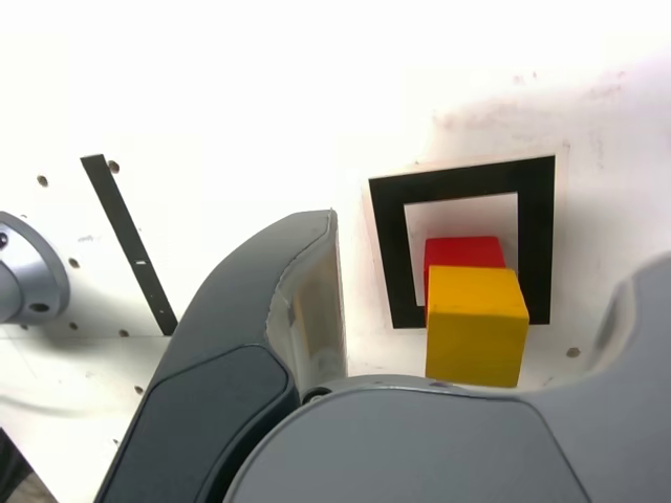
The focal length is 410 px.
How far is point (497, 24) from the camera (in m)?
0.19
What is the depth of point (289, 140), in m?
0.23
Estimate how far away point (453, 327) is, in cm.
18.0
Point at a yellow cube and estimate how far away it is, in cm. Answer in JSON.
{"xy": [476, 313], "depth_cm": 17.5}
